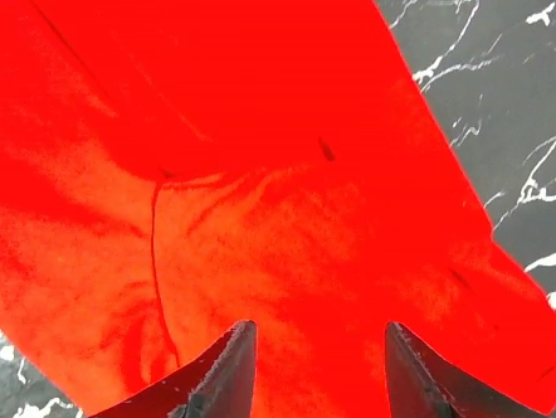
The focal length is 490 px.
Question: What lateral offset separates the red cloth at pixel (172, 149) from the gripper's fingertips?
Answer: 6.7 cm to the left

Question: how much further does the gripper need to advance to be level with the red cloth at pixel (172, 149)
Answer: 10.4 cm

